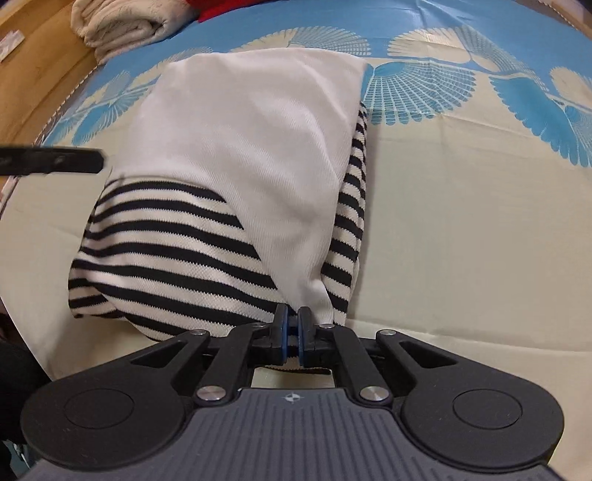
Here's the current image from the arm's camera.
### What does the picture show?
A black gripper is in front of a crumpled white and black-striped cloth item lying on a cream cover with a blue patterned border.

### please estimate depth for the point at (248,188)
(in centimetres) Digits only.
16.2

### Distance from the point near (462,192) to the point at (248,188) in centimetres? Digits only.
17.9

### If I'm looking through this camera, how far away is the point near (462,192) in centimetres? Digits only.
20.7

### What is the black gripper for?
Grasping and holding objects.

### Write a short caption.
A robot gripper reaches toward a striped garment or cloth on a patterned cover.

